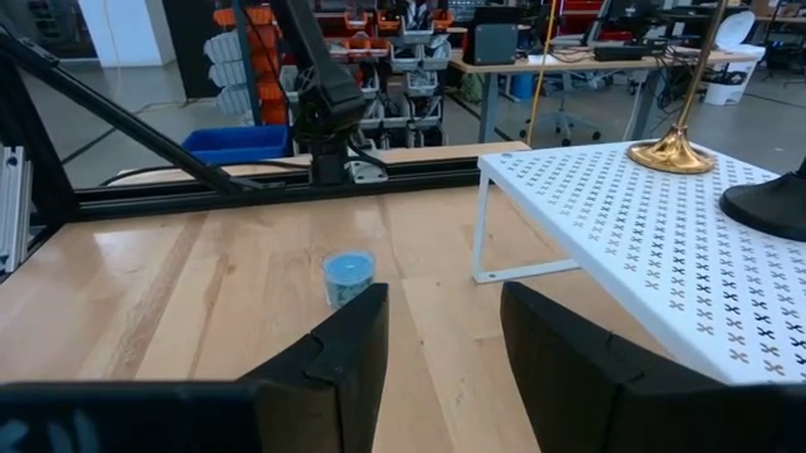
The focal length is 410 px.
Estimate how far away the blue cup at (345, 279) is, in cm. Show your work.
Actual span ≈ 4.6 cm
Endpoints: (325, 282), (373, 276)
Span in the image = √((373 − 325)² + (282 − 276)²) = 48 px
Distance = focal length × actual span / span in the image = 410 × 4.6 / 48 = 39.3 cm
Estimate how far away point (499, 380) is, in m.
0.320
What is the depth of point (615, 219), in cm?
26.5
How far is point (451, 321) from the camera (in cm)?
37.8
